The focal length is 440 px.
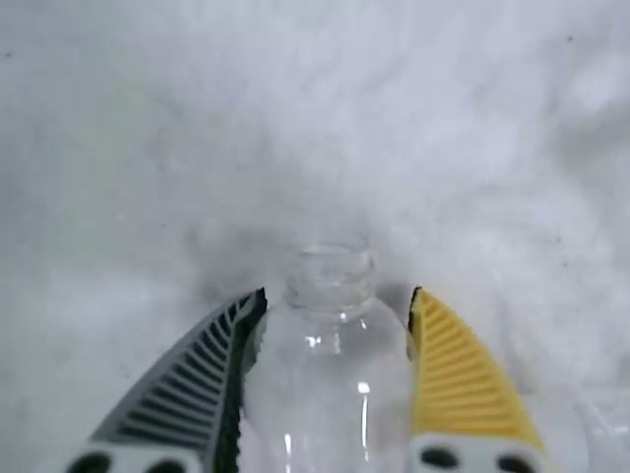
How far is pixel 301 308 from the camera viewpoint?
133 mm

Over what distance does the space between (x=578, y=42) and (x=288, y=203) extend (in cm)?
7.9

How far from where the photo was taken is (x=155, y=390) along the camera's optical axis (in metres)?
0.100

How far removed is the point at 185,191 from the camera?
11.7 cm

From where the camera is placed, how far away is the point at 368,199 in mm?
116

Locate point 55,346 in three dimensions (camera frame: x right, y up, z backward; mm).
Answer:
(-76, -31, -129)

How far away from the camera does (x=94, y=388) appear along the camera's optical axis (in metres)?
0.133

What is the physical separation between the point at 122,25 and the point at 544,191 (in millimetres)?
112

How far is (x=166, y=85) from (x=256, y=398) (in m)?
0.088

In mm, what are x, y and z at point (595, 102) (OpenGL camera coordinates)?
(68, 33, -109)

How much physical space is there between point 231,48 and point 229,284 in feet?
0.198

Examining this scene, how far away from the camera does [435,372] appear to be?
0.353 feet

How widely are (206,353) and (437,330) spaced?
61 mm

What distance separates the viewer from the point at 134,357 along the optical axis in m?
0.130

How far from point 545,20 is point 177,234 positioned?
0.105 metres

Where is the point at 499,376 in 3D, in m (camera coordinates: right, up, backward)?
(0.043, -0.032, -0.105)

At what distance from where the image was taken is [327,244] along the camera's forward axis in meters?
0.124

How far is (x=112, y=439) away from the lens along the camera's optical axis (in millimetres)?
88
